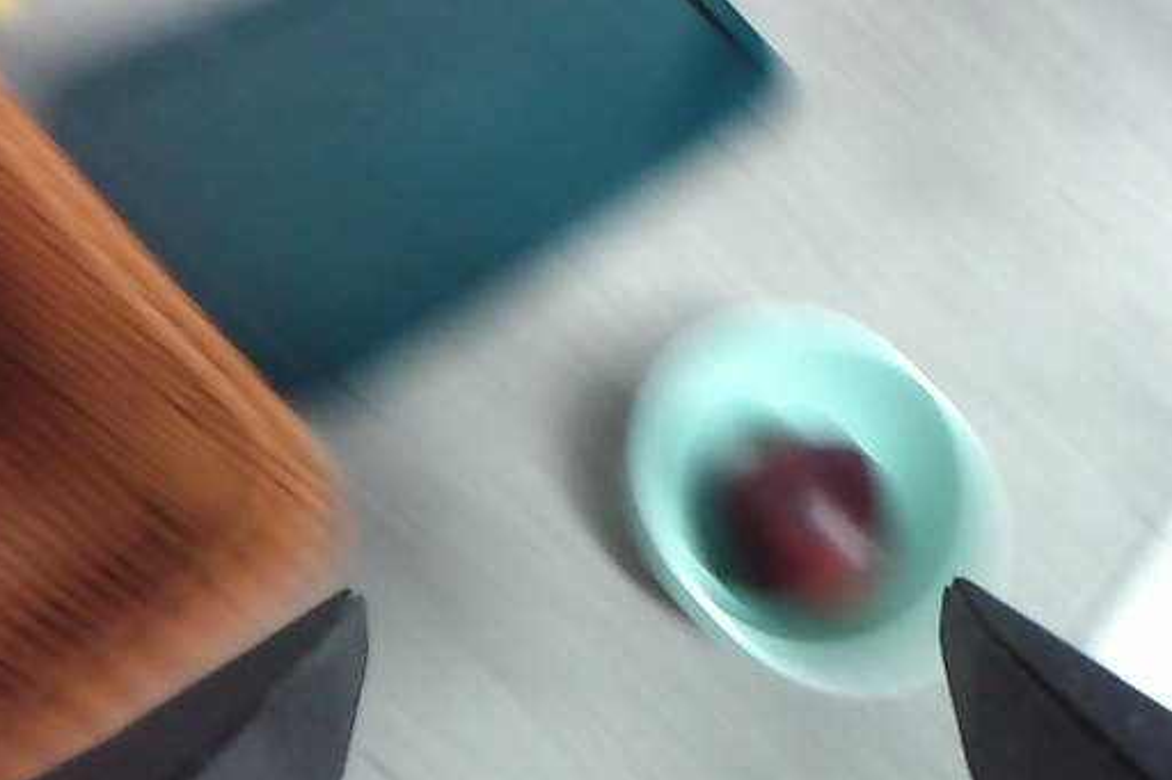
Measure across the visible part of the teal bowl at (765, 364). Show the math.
Physical size ≈ 12.0 cm
Edge pixels: (717, 633), (906, 360)
Size in the image = √((906 − 717)² + (633 − 360)²) = 332 px
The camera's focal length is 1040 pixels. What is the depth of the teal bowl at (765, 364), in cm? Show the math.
Depth = focal length × physical size / size in the image = 1040 × 12.0 / 332 = 37.6 cm
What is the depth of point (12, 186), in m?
0.28
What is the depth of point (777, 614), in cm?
36.1
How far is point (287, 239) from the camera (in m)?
0.36
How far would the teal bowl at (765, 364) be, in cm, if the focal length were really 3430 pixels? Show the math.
Depth = focal length × physical size / size in the image = 3430 × 12.0 / 332 = 124.0 cm
